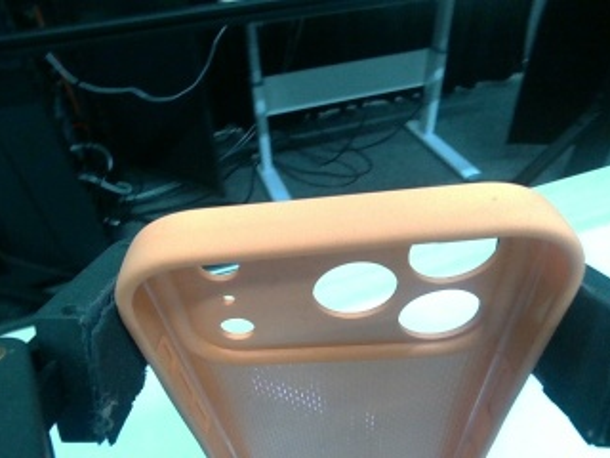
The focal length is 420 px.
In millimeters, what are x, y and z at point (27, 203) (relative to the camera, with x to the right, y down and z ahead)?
(-720, -67, 1046)

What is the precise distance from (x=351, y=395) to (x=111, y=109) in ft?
4.79

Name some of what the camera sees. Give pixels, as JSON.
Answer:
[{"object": "orange phone case", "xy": [347, 315]}]

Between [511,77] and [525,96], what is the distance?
99.9cm

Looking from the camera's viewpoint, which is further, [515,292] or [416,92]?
[416,92]

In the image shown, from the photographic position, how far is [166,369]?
0.262ft

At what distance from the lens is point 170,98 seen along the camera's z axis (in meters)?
1.20

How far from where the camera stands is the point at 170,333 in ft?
0.27

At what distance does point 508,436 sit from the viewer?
27.2 centimetres

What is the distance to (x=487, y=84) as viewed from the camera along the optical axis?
2260 millimetres

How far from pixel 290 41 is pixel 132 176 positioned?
2.668 feet

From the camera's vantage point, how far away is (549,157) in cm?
146.5

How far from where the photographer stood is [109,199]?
4.375 ft

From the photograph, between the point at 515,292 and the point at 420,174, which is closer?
the point at 515,292

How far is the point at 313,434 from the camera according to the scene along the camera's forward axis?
112mm

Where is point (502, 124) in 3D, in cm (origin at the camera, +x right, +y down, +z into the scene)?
(92.0, -48.6, 195.2)

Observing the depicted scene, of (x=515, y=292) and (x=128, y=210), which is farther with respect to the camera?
(x=128, y=210)

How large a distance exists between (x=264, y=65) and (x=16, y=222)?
98.3 centimetres
